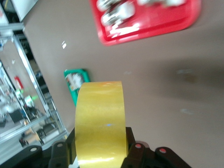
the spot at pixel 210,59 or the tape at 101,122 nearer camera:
The tape at 101,122.
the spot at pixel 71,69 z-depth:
86.1 centimeters.
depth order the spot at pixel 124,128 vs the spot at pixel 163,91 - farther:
The spot at pixel 163,91.
